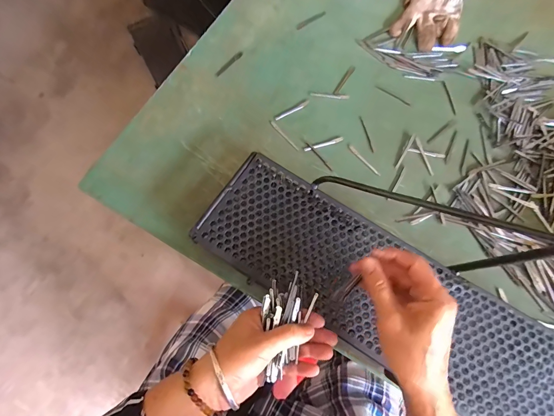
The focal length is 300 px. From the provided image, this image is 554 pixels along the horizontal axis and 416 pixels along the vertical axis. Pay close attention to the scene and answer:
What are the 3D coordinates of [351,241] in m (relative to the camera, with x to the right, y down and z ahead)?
(0.095, 0.043, 0.388)

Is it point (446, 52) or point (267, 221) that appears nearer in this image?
point (267, 221)

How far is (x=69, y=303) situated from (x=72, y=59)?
1.015 metres

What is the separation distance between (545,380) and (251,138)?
0.491m

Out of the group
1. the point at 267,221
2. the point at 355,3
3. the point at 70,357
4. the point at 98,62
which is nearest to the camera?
the point at 267,221

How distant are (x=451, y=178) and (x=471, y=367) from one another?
0.273m

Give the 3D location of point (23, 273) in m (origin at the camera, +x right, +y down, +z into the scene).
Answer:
(-0.877, 0.227, 1.049)

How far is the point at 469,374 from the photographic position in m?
0.345

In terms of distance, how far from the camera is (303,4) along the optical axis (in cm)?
58.0

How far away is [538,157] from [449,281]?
296 mm

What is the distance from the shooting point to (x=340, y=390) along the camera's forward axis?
16.94 inches

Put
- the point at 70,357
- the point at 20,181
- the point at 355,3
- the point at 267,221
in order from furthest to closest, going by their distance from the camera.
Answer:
the point at 20,181
the point at 70,357
the point at 355,3
the point at 267,221

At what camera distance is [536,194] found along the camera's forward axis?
0.474 meters

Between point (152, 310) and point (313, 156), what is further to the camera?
point (152, 310)

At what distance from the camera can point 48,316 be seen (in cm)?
100.8

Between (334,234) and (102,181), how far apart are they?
359 mm

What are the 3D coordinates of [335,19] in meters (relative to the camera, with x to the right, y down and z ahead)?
(0.112, -0.358, 0.575)

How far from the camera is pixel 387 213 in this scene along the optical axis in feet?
1.534

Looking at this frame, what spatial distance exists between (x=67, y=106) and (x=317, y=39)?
114.8cm

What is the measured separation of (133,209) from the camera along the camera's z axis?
459mm

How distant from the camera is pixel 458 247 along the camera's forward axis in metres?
0.447

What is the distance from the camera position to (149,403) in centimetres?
27.4
